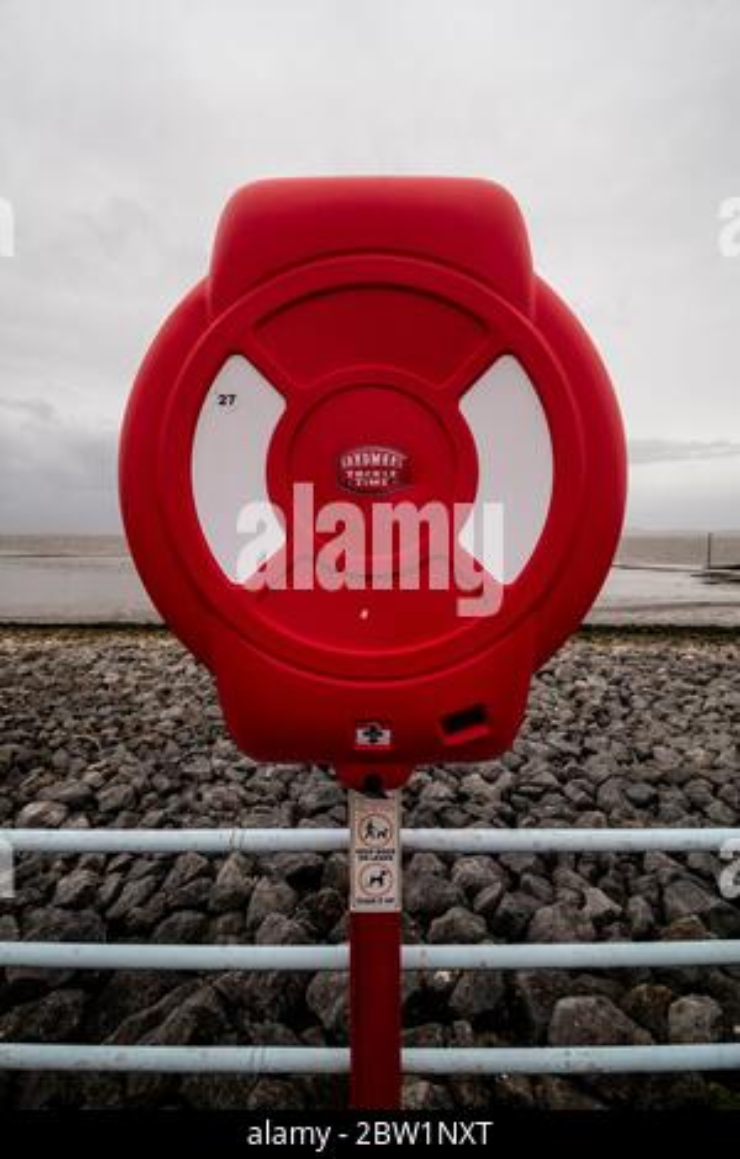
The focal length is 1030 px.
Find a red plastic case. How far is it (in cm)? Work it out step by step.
Position in the image: (403, 395)
Endpoints: (373, 178), (378, 775)
Apparent span = √((378 - 373)² + (775 - 178)²) = 597 px
Real span ≈ 84.9 cm
Depth = focal length × real span / apparent span = 1030 × 84.9 / 597 = 146.5 cm
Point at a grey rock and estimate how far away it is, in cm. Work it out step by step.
Position in the image: (593, 1024)
Endpoints: (551, 1019), (647, 1032)
Apparent span = √((647 - 551)² + (1032 - 1019)²) = 97 px
Real span ≈ 24.3 cm
Depth = focal length × real span / apparent span = 1030 × 24.3 / 97 = 258.0 cm
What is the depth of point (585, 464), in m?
1.462
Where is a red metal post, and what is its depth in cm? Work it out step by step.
Position in the image: (376, 953)
Endpoints: (373, 795), (376, 1108)
Apparent span = √((376 - 373)² + (1108 - 795)²) = 313 px
Real span ≈ 50.2 cm
Depth = focal length × real span / apparent span = 1030 × 50.2 / 313 = 165.2 cm
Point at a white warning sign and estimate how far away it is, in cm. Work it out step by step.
Position in the image: (373, 851)
Endpoints: (373, 797), (376, 911)
Apparent span = √((376 - 373)² + (911 - 797)²) = 114 px
Real span ≈ 18.2 cm
Depth = focal length × real span / apparent span = 1030 × 18.2 / 114 = 164.4 cm
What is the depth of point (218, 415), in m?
1.462
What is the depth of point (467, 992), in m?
2.750
